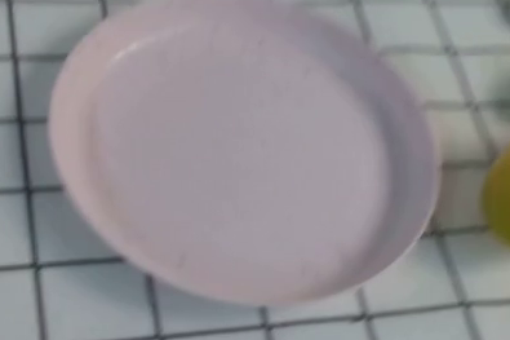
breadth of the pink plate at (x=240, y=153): 0.186 m.
